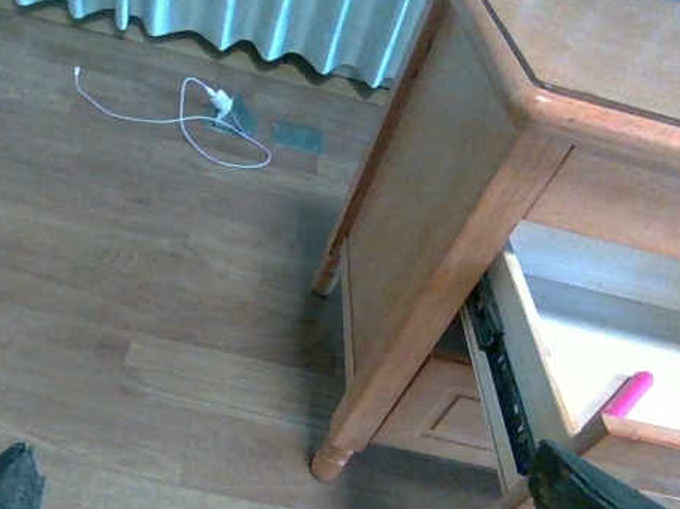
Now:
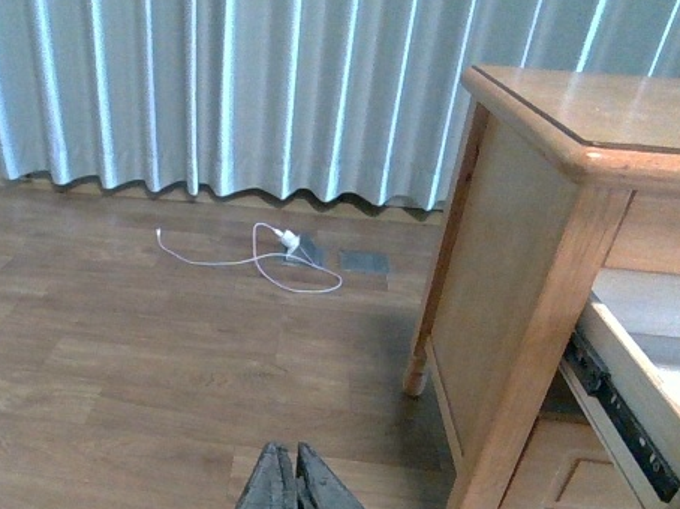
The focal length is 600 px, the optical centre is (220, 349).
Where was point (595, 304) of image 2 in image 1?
[507, 255]
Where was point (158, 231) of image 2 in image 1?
[76, 69]
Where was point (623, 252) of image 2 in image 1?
[547, 206]
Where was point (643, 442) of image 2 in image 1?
[516, 410]
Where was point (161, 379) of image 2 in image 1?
[61, 249]
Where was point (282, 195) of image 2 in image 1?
[221, 45]
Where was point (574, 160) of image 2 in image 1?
[521, 102]
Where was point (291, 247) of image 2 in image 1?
[222, 111]
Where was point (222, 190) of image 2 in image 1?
[155, 29]
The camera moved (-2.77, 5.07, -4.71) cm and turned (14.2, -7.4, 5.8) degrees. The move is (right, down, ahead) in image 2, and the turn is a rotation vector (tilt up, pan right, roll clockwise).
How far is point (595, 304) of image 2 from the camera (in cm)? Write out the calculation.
In image 1: (507, 255)
Lens distortion: small
Corrected for the turn = (507, 255) rotated by (-14.2, 7.4, -5.8) degrees = (600, 369)
Parallax in y = 369 - 304 = 65 px
Pixels from centre = 369 - 349 = 20 px
Depth = (focal length * move down - pixels from centre * move ahead) / parallax = (600 * 5.07 - 20 * (-4.71)) / 65 = (3042 - (-94.2)) / 65 = 3136.2 / 65 = 48.2 cm
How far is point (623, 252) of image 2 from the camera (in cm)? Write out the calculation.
In image 1: (547, 206)
Lens distortion: small
Corrected for the turn = (547, 206) rotated by (-14.2, 7.4, -5.8) degrees = (632, 314)
Parallax in y = 314 - 252 = 62 px
Pixels from centre = 314 - 349 = -35 px
Depth = (focal length * move down - pixels from centre * move ahead) / parallax = (600 * 5.07 - (-35) * (-4.71)) / 62 = (3042 - 164.85) / 62 = 2877.15 / 62 = 46.4 cm
